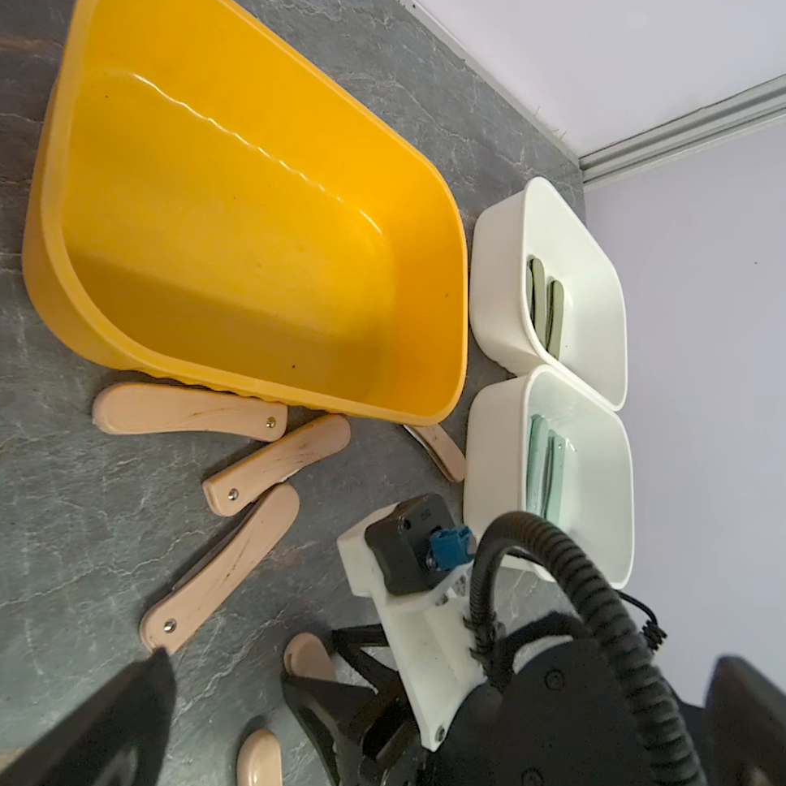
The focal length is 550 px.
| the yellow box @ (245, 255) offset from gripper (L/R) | Left 10.1 cm |
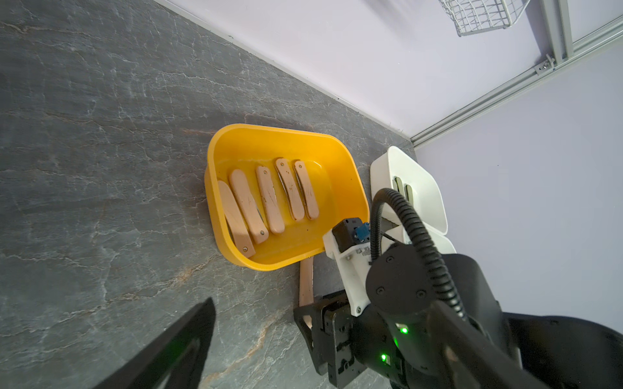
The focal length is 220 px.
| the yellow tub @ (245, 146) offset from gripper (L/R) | Left 9.3 cm |
